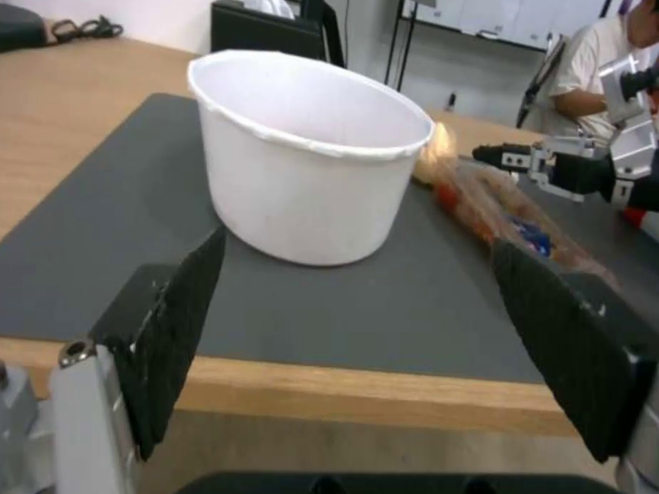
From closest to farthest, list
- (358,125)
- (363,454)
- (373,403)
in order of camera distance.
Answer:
(373,403) < (358,125) < (363,454)

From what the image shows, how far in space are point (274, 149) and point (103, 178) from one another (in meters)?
0.21

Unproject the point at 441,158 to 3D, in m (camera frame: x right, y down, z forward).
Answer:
(0.147, -0.089, 0.457)

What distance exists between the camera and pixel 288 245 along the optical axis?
30.3 centimetres

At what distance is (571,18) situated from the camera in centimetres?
272.9

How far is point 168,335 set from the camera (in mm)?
92

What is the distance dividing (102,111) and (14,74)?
15.2 cm

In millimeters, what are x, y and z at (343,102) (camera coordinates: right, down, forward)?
(17, -134, 428)

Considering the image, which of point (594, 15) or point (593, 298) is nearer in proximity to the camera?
point (593, 298)

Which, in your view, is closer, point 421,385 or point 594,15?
point 421,385

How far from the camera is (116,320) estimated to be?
0.270 ft

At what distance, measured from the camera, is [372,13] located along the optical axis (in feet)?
8.89

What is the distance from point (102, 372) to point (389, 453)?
1146 mm

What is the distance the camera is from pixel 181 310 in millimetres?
98

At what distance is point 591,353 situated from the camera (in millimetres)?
81

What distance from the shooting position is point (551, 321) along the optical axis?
3.70 inches

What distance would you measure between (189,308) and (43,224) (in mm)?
264
